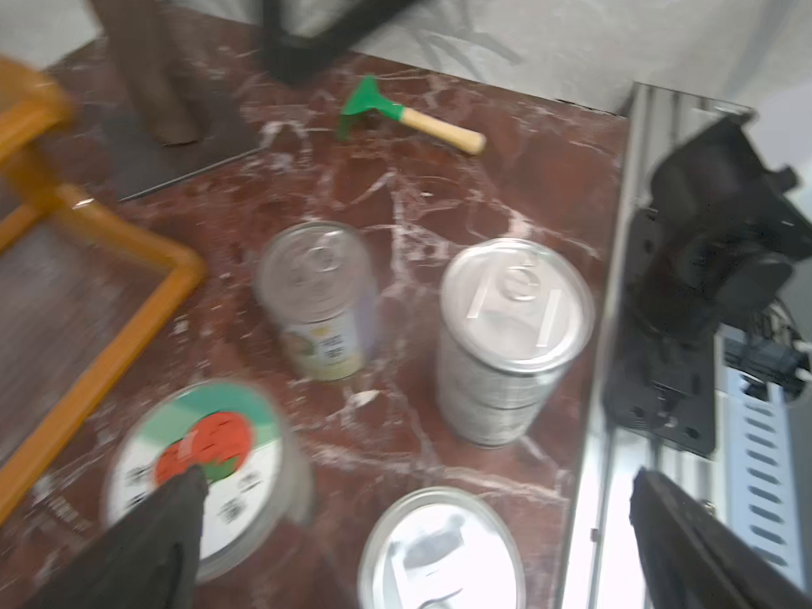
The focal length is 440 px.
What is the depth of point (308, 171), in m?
0.455
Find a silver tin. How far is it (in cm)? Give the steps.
Position in the image: (439, 584)
Edge pixels: (361, 563), (521, 563)
Span in the image = 521 − 361 = 160 px
Real span ≈ 7.8 cm
Depth = focal length × real span ÷ span in the image = 440 × 7.8 ÷ 160 = 21.4 cm
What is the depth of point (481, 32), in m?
0.587
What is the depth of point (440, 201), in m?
0.433
